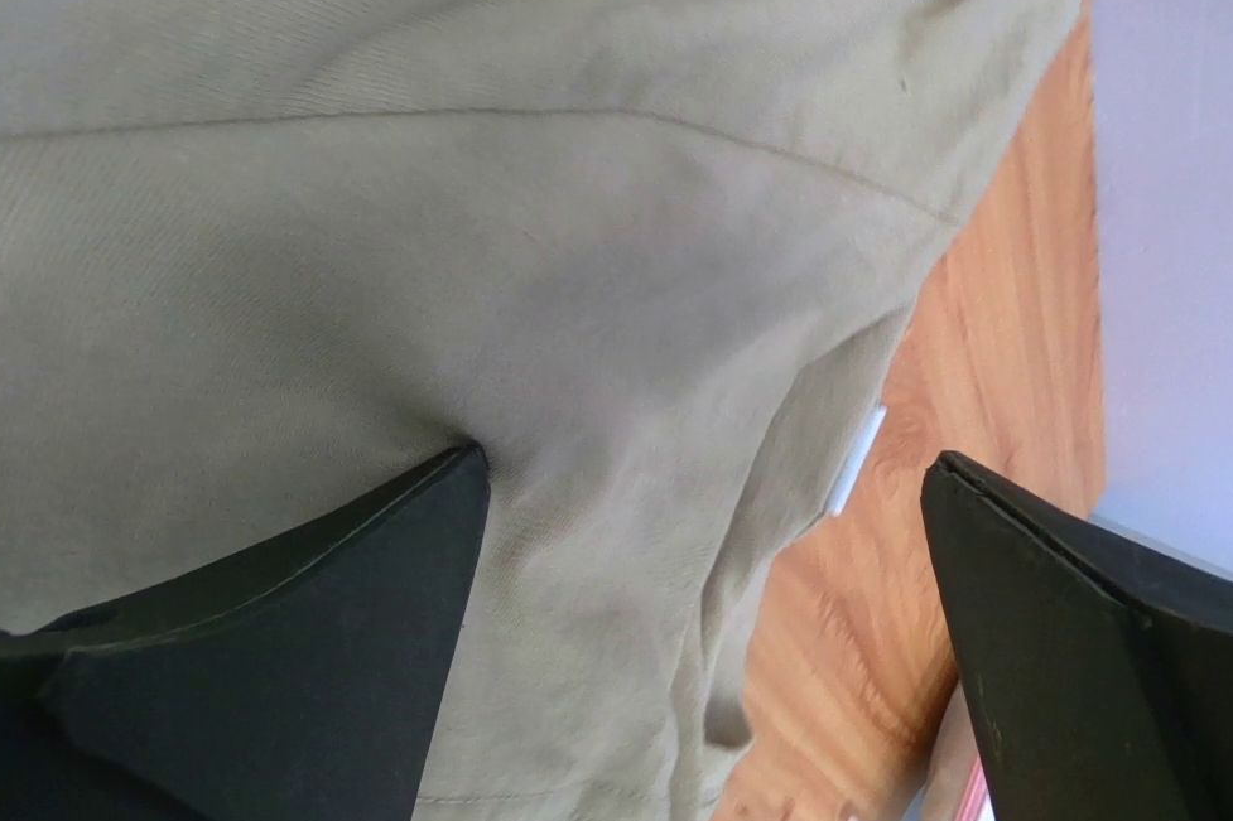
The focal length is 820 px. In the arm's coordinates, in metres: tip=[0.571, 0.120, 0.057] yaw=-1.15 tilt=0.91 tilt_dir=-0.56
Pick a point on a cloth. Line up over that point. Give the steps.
Cloth: pixel (386, 191)
Going straight down, the gripper lands at: (611, 423)
Gap right in the picture ≈ -0.037 m
Gap up in the picture ≈ 0.053 m
Picture right, in the arm's axes = (cos(yaw), sin(yaw)) = (cos(-1.15), sin(-1.15)) = (0.408, -0.913)
Picture up, in the arm's axes = (-sin(yaw), cos(yaw)) = (0.913, 0.408)
Move = gap right × picture right + gap up × picture up = -0.037 × (0.408, -0.913) + 0.053 × (0.913, 0.408) = (0.033, 0.055) m
Target = tip + move = (0.571, 0.120) + (0.033, 0.055) = (0.604, 0.175) m
Length of the move = √(0.033² + 0.055²) = 0.064 m
Lined up already (within 0.02 m)? 0.064 ≥ 0.02, so no
